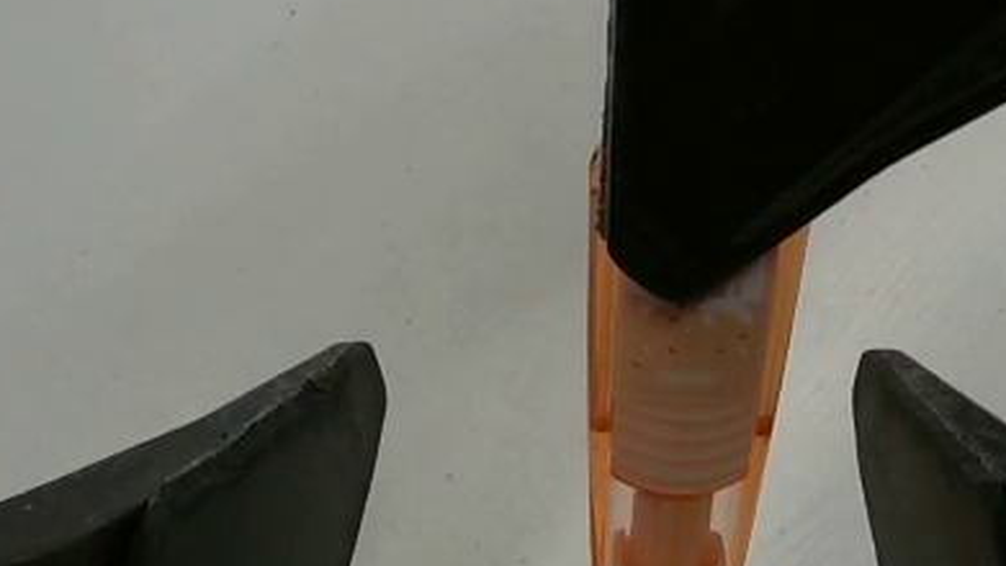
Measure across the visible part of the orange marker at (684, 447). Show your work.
True size ≈ 2.4 cm
Endpoints: (590, 447), (768, 447)
Size in pixels = 768 - 590 = 178 px
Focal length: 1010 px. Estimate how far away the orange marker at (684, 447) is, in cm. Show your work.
Distance = focal length * true size / size in pixels = 1010 * 2.4 / 178 = 13.6 cm
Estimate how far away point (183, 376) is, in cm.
36.0
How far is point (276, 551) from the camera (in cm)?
11.2
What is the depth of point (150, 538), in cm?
8.4
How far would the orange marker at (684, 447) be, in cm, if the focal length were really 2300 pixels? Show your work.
Distance = focal length * true size / size in pixels = 2300 * 2.4 / 178 = 31.0 cm
